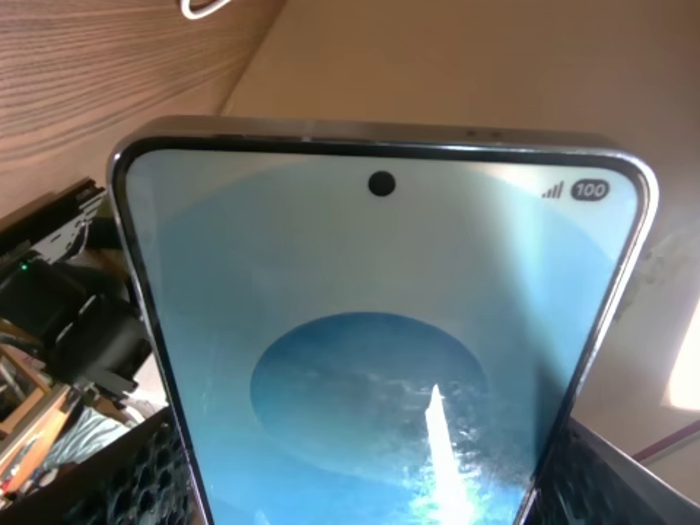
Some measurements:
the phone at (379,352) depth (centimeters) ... 7.7
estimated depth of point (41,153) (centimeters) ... 40.8
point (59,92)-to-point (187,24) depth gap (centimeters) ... 11.9
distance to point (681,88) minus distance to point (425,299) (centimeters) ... 65.4
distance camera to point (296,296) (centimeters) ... 7.2
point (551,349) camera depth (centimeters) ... 7.5
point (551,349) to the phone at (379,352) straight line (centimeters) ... 2.8
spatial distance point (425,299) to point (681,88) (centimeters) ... 88.0
